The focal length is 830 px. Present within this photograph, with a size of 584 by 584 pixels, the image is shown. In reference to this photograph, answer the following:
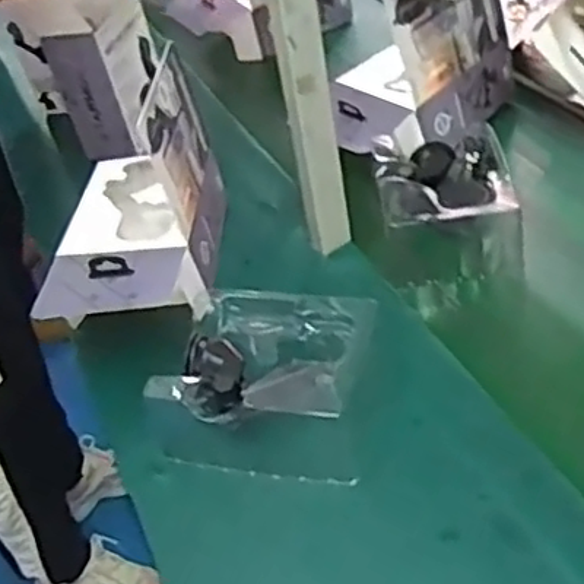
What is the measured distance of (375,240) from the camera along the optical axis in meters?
0.949

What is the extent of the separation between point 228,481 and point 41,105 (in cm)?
88.9

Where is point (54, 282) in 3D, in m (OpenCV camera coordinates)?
(-0.251, -0.010, 0.886)

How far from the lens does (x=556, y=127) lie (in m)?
1.147

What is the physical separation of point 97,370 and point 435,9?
65.6 cm

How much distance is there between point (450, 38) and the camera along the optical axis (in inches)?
42.48

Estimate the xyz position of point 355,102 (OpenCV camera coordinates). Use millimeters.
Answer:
(87, -258, 1131)

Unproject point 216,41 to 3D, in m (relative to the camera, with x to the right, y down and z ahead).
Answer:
(-0.131, -0.439, 1.456)

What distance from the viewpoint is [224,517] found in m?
0.733

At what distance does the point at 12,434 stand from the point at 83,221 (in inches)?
16.61

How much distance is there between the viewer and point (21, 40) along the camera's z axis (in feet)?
4.545

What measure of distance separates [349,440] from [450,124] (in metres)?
0.535

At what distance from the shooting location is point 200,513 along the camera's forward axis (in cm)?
73.7

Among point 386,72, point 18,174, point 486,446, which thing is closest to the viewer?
point 486,446

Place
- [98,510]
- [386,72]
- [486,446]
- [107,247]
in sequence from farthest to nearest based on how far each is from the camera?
1. [98,510]
2. [386,72]
3. [107,247]
4. [486,446]

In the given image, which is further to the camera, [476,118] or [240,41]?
[240,41]

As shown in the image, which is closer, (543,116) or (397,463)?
(397,463)

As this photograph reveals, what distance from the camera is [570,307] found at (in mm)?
896

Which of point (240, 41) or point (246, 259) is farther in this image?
point (240, 41)

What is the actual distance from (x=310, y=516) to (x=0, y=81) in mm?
959

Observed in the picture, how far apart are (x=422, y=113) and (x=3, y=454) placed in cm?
78.0

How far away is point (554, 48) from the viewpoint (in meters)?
1.127

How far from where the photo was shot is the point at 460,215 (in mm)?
928
